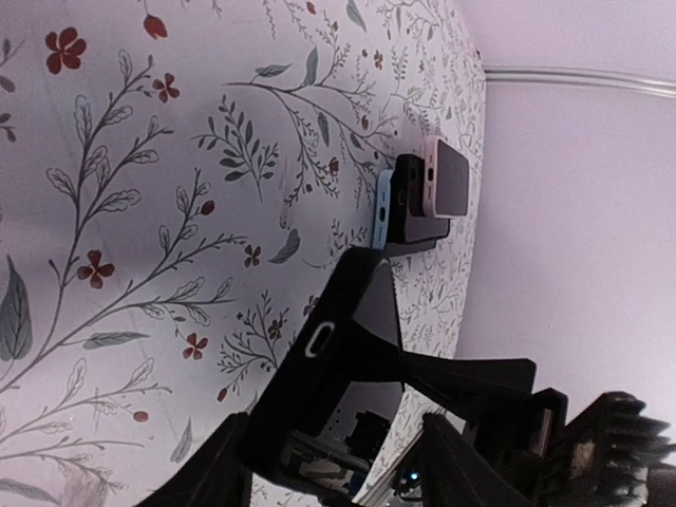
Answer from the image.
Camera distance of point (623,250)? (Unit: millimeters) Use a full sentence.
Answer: Looking through the camera, point (623,250) is about 567 millimeters away.
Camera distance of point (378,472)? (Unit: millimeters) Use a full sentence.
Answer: Looking through the camera, point (378,472) is about 417 millimeters away.
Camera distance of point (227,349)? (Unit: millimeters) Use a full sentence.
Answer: Looking through the camera, point (227,349) is about 174 millimeters away.
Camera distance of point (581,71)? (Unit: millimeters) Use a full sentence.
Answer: Looking through the camera, point (581,71) is about 576 millimeters away.
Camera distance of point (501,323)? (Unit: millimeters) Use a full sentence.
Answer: Looking through the camera, point (501,323) is about 704 millimeters away.
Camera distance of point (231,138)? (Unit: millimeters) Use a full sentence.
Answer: Looking through the camera, point (231,138) is about 158 millimeters away.
